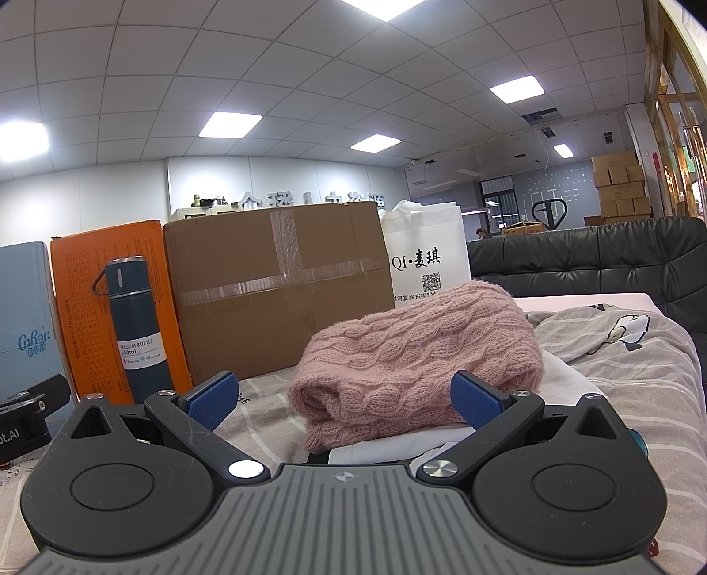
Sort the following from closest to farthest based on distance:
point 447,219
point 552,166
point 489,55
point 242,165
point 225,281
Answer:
point 225,281 < point 447,219 < point 489,55 < point 242,165 < point 552,166

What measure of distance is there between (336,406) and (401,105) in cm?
359.3

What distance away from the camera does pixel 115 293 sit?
347 mm

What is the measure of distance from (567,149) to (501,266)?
4255mm

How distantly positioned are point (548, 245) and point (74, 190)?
4.332 meters

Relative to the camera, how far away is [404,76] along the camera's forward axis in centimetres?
250.9

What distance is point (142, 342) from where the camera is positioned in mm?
363

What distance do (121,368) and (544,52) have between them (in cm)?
339.8

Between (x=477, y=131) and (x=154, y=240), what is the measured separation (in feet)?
14.749

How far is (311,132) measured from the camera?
3.563 metres

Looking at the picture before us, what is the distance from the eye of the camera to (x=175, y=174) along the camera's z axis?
3.333 m

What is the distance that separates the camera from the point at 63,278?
1.146 ft

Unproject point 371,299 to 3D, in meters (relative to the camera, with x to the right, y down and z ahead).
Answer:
(0.051, 0.012, 0.637)

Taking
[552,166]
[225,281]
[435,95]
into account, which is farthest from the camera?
[552,166]

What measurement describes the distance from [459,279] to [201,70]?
248.8 cm

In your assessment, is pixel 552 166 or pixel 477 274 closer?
pixel 477 274

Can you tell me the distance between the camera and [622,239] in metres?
1.036

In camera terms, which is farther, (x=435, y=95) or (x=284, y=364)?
(x=435, y=95)

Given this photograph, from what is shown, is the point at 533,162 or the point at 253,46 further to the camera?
the point at 533,162

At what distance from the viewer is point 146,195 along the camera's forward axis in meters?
3.150

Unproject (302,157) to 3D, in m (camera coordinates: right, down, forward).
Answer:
(-0.598, -1.869, 4.261)

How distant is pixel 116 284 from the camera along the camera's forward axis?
0.347m

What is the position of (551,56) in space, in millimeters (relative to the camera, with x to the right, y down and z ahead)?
(1854, -2125, 1923)
